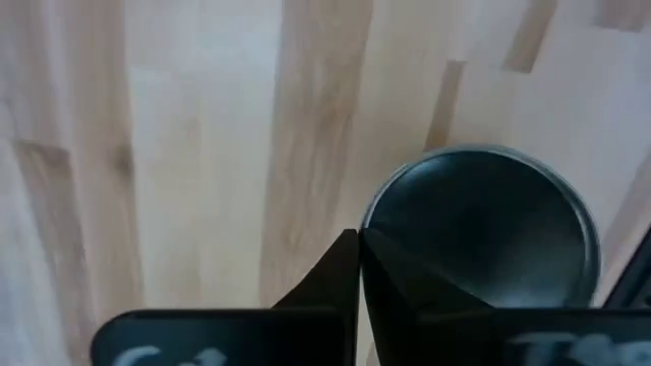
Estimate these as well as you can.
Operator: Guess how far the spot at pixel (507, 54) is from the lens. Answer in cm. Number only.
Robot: 17.0
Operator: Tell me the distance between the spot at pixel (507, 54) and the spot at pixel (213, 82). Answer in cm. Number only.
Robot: 16.1
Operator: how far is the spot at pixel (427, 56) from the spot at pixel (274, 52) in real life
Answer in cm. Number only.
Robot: 8.3
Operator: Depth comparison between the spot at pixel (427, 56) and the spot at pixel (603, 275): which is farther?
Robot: spot at pixel (603, 275)
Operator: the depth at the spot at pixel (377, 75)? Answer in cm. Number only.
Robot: 18.0
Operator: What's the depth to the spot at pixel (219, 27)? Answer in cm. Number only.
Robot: 17.9
